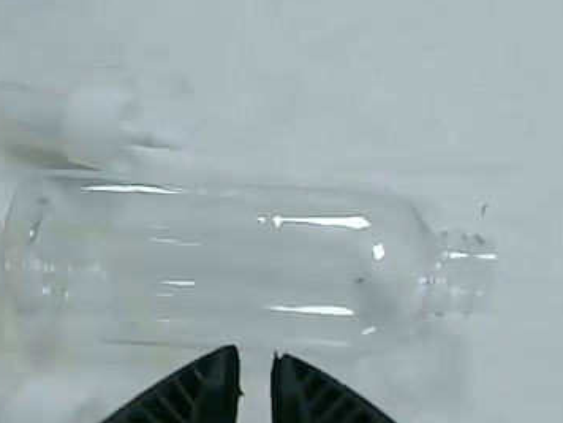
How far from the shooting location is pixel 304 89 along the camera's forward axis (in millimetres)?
237

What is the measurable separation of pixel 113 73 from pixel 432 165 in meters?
0.11

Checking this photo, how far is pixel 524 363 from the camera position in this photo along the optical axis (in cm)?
18.8

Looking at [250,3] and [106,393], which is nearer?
[106,393]

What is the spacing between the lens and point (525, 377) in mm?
186

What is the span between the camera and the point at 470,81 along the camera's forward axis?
23.7cm

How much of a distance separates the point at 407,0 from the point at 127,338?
6.01 inches

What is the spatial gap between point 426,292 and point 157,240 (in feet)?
0.26

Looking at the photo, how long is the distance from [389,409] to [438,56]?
0.12 metres

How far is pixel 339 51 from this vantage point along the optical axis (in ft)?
0.81

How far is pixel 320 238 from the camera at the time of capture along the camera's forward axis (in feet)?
0.68

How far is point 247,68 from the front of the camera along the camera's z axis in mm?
243

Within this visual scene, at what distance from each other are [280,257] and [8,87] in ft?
0.34

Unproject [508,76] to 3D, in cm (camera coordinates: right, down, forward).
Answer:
(7.4, -4.4, 23.8)

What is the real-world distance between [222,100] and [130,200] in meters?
0.05

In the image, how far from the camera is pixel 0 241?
207 millimetres

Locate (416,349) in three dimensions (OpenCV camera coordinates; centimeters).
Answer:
(3.7, 3.7, 19.1)

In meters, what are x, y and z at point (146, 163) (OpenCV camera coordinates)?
(-0.042, -0.014, 0.222)

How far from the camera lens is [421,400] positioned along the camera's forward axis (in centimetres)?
18.4
